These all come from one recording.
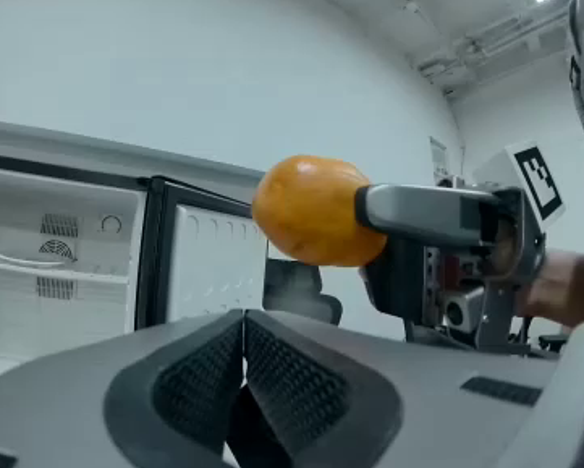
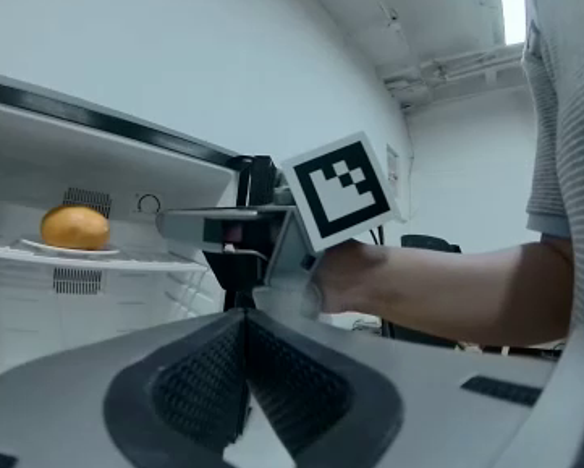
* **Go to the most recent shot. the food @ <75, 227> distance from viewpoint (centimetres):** 22.6
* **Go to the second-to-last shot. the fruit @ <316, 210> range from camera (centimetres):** 14.4
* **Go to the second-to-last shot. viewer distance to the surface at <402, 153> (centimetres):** 182.0
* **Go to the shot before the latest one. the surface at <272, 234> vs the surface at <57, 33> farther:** surface at <57, 33>
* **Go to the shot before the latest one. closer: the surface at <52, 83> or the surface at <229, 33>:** surface at <52, 83>
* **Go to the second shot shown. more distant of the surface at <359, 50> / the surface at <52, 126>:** surface at <359, 50>
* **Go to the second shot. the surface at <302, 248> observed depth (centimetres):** 16.7
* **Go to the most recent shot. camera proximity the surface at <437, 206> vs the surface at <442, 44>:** surface at <442, 44>
